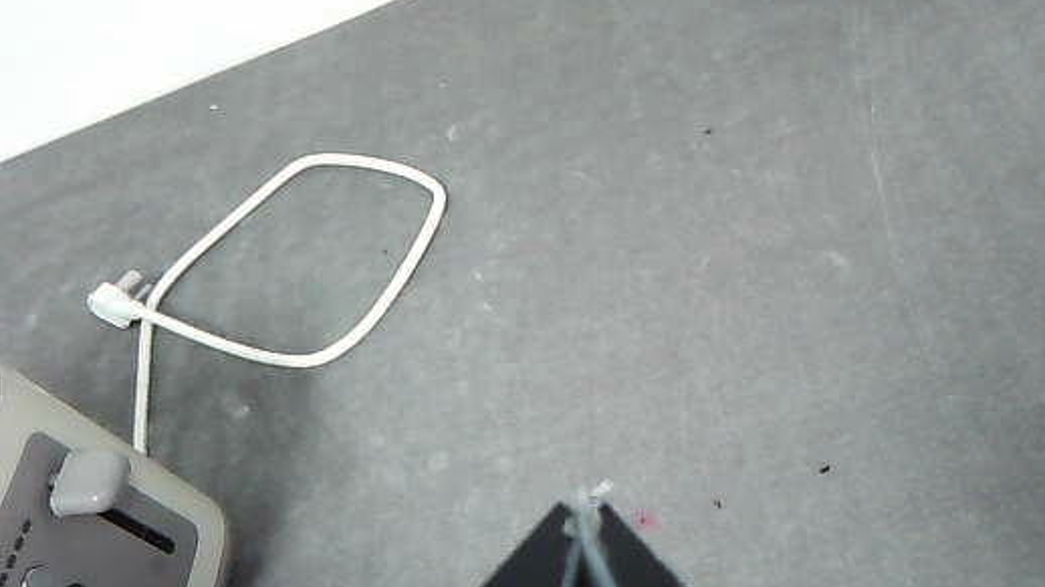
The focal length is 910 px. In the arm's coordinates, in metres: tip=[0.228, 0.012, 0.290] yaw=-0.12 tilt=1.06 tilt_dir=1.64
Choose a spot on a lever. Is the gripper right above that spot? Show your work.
Lever: at (89, 481)
Where the gripper would land: below the picture
Error right in the picture ~ -0.258 m
Error up in the picture ~ 0.121 m
Picture right, in the arm's axes = (cos(yaw), sin(yaw)) = (cos(-0.12), sin(-0.12)) = (0.993, -0.120)
Picture up, in the arm's axes = (-sin(yaw), cos(yaw)) = (0.120, 0.993)
Move = error right * picture right + error up * picture up = -0.258 * (0.993, -0.120) + 0.121 * (0.120, 0.993) = (-0.242, 0.151) m
Target = tip + move = (0.228, 0.012) + (-0.242, 0.151) = (-0.014, 0.163) m
Length of the move = sqrt((-0.242)**2 + 0.151**2) = 0.285 m
Lined up (within 0.02 m)? 0.285 >= 0.02, so no
